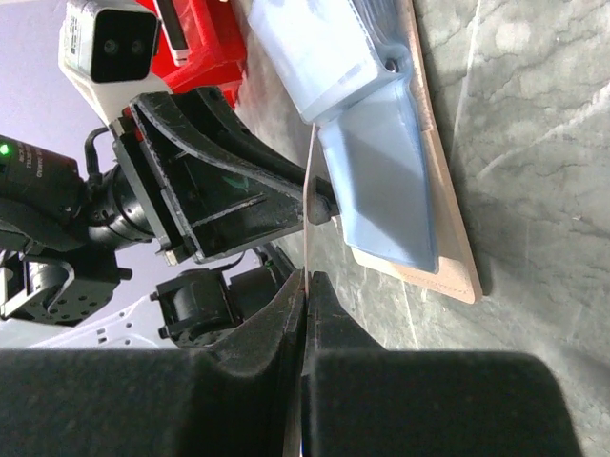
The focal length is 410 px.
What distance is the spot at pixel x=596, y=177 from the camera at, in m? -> The camera is 0.081 m from the spot at pixel x=596, y=177.
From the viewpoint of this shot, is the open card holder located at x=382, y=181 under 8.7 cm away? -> no
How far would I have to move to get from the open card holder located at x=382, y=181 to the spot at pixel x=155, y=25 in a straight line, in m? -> It's about 0.182 m.
